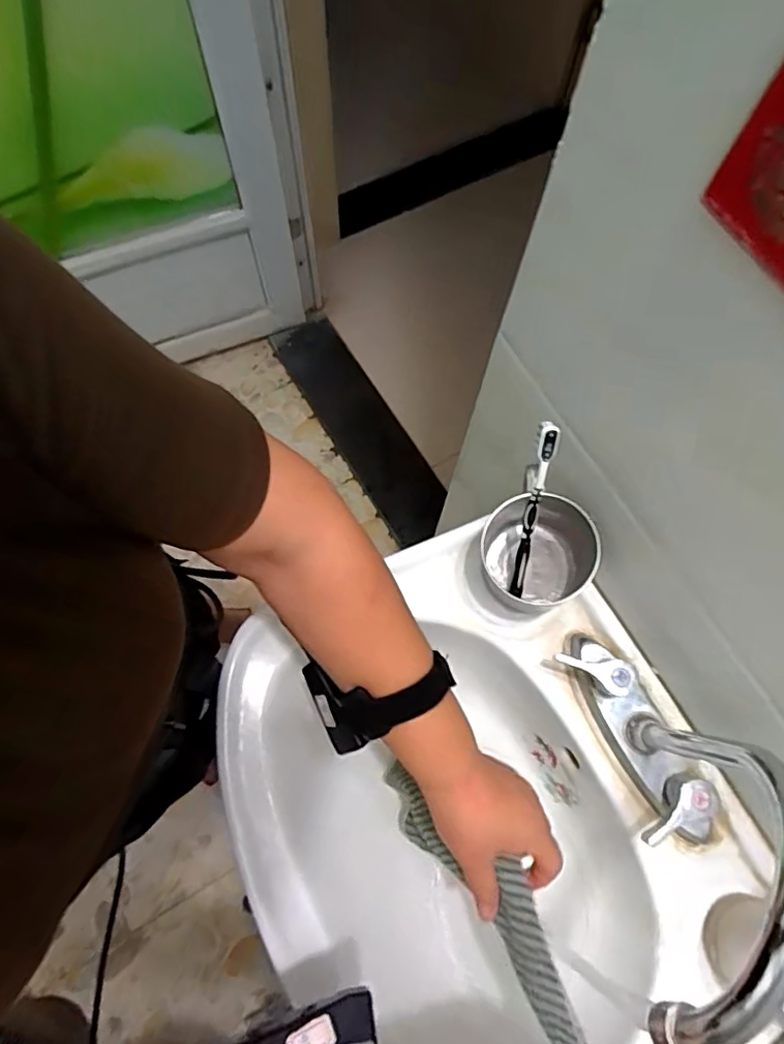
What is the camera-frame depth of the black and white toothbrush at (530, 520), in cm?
48.7
